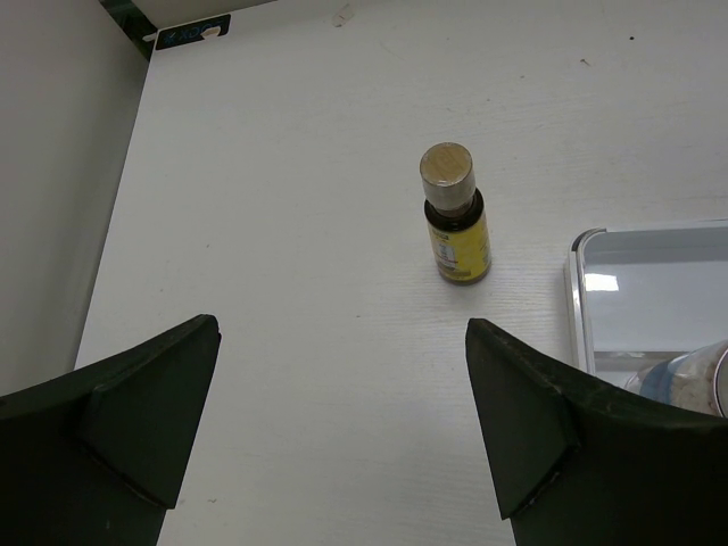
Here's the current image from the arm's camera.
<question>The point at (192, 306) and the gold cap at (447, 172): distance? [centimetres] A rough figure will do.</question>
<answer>30 centimetres</answer>
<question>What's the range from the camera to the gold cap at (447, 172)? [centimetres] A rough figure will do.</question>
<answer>24 centimetres</answer>
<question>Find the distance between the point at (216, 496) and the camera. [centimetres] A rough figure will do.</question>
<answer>37 centimetres</answer>
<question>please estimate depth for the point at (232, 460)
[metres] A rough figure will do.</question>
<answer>0.38 metres</answer>
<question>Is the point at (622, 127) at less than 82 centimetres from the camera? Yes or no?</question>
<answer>yes</answer>
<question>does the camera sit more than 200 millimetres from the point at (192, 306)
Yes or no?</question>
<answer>yes</answer>
